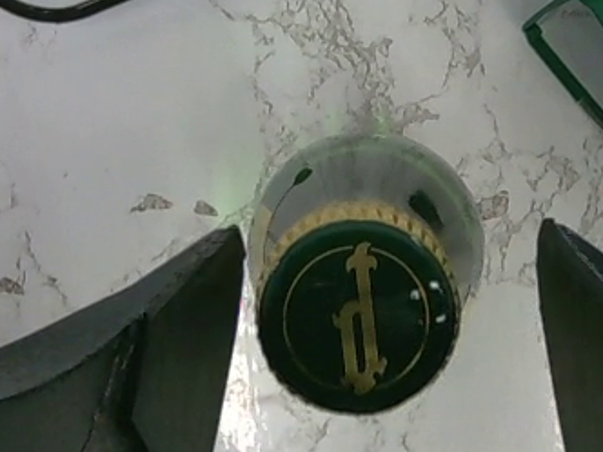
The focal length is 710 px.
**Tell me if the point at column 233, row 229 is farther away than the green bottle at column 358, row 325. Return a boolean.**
True

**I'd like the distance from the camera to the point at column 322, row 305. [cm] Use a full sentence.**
The range from the camera to the point at column 322, row 305 is 9.1 centimetres.

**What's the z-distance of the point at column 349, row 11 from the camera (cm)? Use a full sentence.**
The point at column 349, row 11 lies at roughly 27.4 centimetres from the camera.

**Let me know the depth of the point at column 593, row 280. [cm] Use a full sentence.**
From where the picture was taken, the point at column 593, row 280 is about 10.6 centimetres away.

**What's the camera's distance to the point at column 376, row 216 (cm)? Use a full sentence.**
The distance between the lens and the point at column 376, row 216 is 9.2 centimetres.

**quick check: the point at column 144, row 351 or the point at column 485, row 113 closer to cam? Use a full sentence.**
Of the point at column 144, row 351 and the point at column 485, row 113, the shallower in depth is the point at column 144, row 351.

